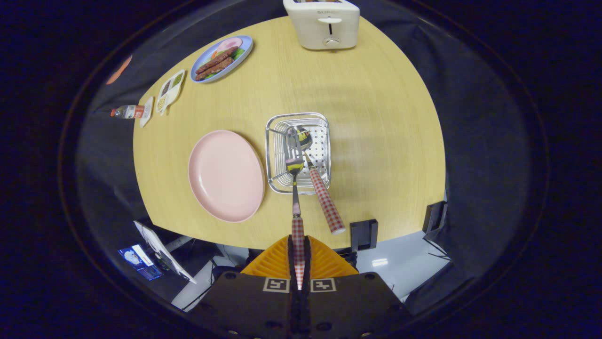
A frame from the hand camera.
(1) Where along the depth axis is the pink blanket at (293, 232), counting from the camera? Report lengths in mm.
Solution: The camera can't see the pink blanket from here.
(2) Taking depth into account, what's the distance between point (388, 129) and point (374, 124)? Report lengths in mm.
Solution: About 31 mm, straight-line.
(3) Verify: point (204, 260) has smaller depth from the camera than the pink plate at (225, 174).
Solution: No.
(4) How far off is point (382, 135) from whoever took this picture? Report lengths in mm.
Solution: 242 mm from the camera.
